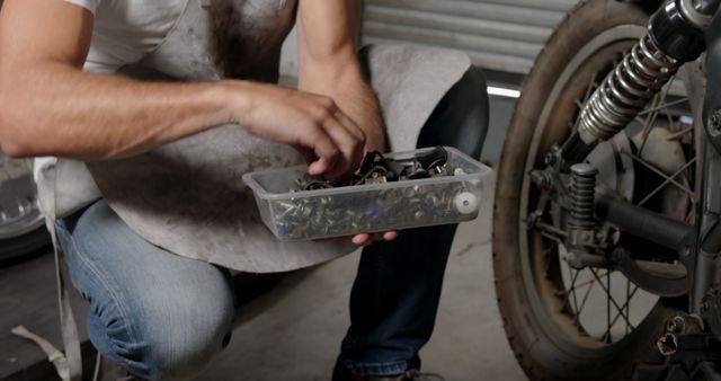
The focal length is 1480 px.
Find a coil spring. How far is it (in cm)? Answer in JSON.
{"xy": [626, 89], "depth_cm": 191.1}
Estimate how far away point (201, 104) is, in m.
1.68
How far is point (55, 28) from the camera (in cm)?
167.4
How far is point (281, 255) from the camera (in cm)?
189.9
